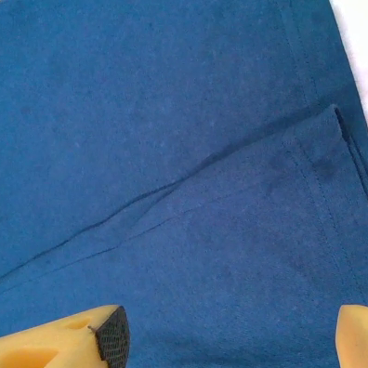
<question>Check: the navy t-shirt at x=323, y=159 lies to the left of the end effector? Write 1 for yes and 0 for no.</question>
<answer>0</answer>
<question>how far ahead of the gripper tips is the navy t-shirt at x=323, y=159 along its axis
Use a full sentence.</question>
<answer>Only counting the approach direction, the navy t-shirt at x=323, y=159 is forward of the fingertip plane by 102 mm.</answer>
